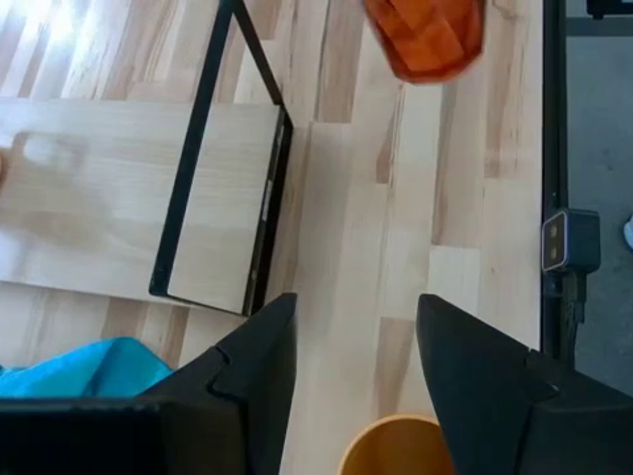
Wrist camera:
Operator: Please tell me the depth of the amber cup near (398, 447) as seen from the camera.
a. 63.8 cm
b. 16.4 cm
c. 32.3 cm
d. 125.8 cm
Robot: c. 32.3 cm
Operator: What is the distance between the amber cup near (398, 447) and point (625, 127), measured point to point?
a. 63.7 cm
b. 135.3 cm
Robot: b. 135.3 cm
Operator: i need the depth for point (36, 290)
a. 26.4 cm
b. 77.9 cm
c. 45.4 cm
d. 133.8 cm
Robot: c. 45.4 cm
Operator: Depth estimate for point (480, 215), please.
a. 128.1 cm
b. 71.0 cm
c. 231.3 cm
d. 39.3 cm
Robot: d. 39.3 cm
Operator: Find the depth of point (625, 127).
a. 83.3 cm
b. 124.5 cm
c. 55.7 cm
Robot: b. 124.5 cm
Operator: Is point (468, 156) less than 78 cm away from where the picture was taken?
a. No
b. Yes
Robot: b. Yes
